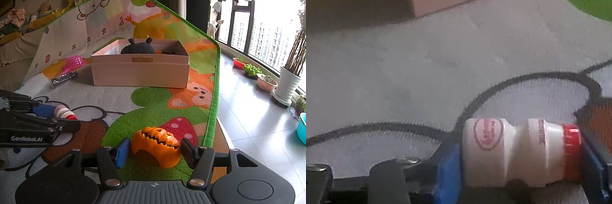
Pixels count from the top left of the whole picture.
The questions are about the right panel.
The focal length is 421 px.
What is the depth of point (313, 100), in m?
0.19
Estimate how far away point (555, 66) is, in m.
0.21
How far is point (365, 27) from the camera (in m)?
0.24
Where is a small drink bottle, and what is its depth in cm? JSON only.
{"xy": [518, 158], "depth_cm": 13.1}
